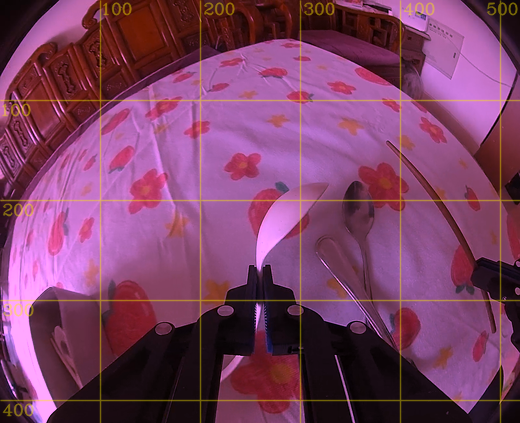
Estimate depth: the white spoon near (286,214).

124 mm

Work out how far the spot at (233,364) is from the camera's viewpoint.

116 mm

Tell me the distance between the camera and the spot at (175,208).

176 mm

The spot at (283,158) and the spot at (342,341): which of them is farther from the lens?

the spot at (283,158)

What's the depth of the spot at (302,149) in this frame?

186 mm

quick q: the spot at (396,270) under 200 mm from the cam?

yes

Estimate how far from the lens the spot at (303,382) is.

47 mm

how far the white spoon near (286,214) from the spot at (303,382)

95 mm

